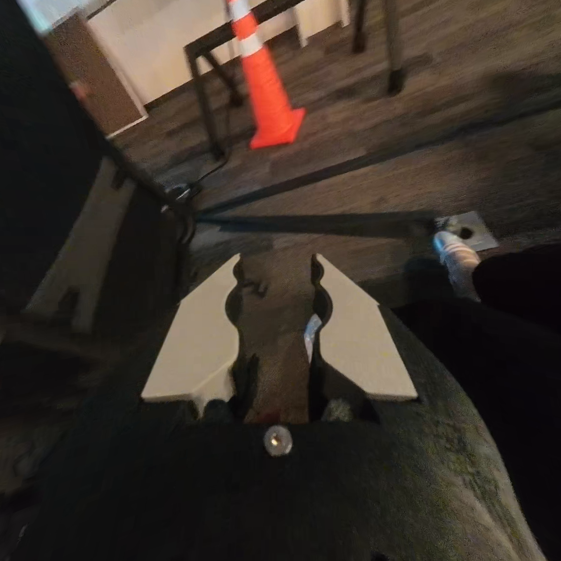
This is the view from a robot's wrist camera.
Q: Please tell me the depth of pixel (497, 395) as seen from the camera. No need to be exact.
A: 17 centimeters
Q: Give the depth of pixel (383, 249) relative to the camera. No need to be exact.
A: 86 centimeters
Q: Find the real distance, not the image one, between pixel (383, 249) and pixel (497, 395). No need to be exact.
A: 75 centimeters
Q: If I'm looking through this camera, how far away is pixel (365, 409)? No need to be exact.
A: 6 centimeters
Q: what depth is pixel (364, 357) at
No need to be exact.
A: 7 centimeters
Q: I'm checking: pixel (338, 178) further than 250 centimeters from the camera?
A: no
